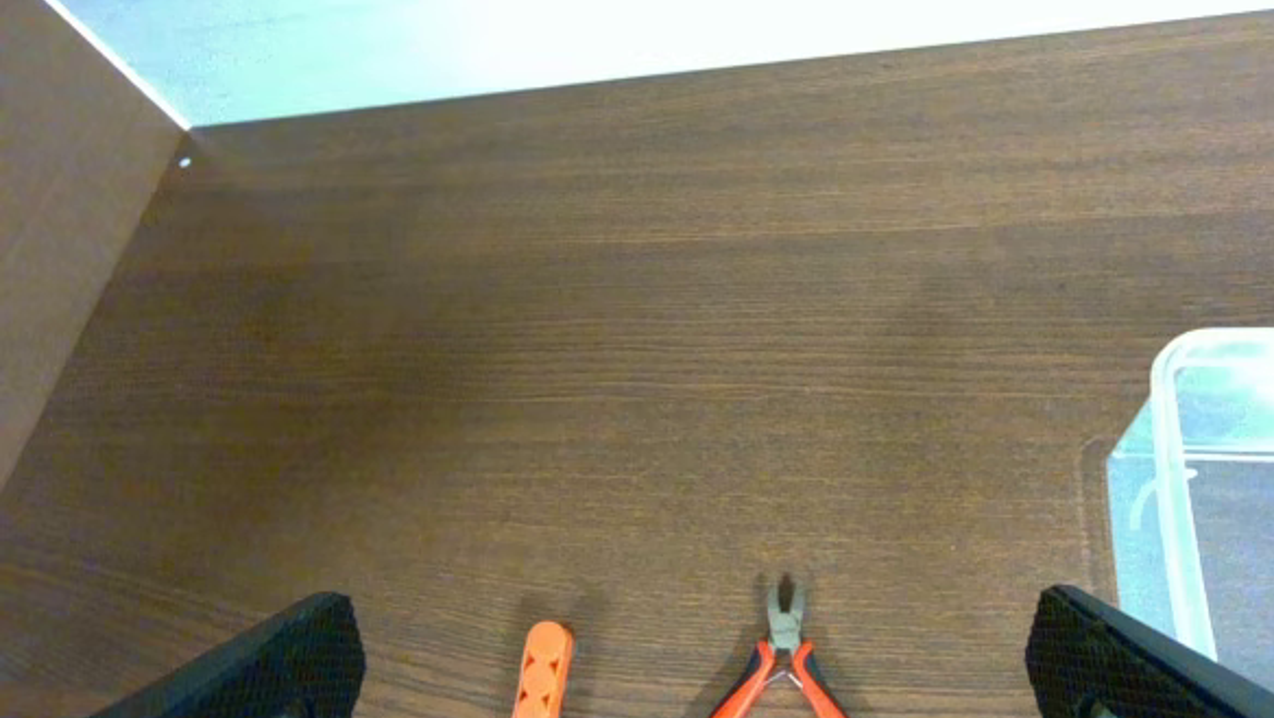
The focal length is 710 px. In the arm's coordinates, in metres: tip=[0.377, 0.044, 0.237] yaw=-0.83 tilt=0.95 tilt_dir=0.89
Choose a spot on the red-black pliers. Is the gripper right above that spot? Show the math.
Red-black pliers: pixel (782, 644)
Where the gripper would land: (813, 707)
Gap right in the image ≈ -0.012 m
Gap up in the image ≈ 0.026 m
Image right, in the arm's axes = (cos(yaw), sin(yaw)) = (cos(-0.83), sin(-0.83)) = (0.675, -0.738)
Image up, in the arm's axes = (-sin(yaw), cos(yaw)) = (0.738, 0.675)
Move = gap right · image right + gap up · image up = -0.012 · (0.675, -0.738) + 0.026 · (0.738, 0.675) = (0.011, 0.026) m
Goal = tip + move = (0.377, 0.044) + (0.011, 0.026) = (0.388, 0.070) m
Length of the move = √(0.011² + 0.026²) = 0.028 m
Lined up (within 0.02 m)? 0.028 ≥ 0.02, so no
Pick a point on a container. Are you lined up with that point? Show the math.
Container: pixel (1253, 459)
Where the gripper would land: (813, 707)
Gap right in the image ≈ 0.204 m
Gap up in the image ≈ 0.100 m
Image right, in the arm's axes = (cos(yaw), sin(yaw)) = (cos(-0.83), sin(-0.83)) = (0.675, -0.738)
Image up, in the arm's axes = (-sin(yaw), cos(yaw)) = (0.738, 0.675)
Move = gap right · image right + gap up · image up = 0.204 · (0.675, -0.738) + 0.100 · (0.738, 0.675) = (0.211, -0.083) m
Goal = tip + move = (0.377, 0.044) + (0.211, -0.083) = (0.588, -0.039) m
Length of the move = √(0.211² + (-0.083)²) = 0.227 m
Lined up (within 0.02 m)? 0.227 ≥ 0.02, so no
